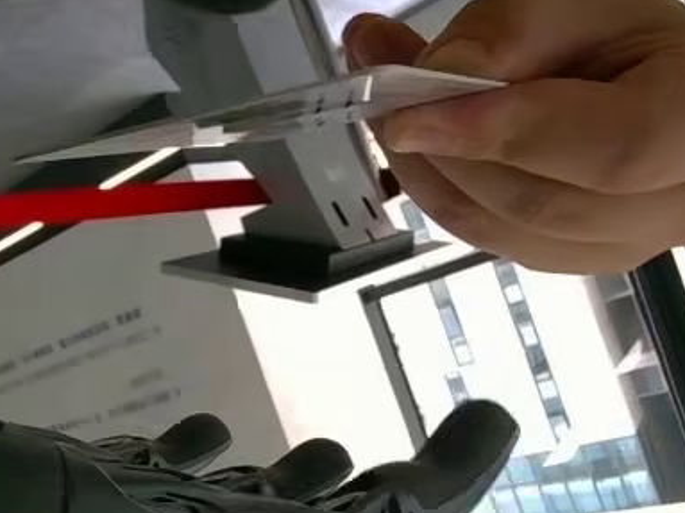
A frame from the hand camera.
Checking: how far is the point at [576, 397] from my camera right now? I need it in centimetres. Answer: Around 412.5 cm.
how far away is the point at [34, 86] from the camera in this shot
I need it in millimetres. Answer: Around 2866 mm.
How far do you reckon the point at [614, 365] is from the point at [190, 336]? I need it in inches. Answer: Around 85.5 in.
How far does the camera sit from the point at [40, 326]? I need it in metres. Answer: Around 4.101 m.
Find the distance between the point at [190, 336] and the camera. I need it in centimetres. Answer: Around 360.8 cm.
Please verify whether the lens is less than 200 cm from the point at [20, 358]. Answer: No.
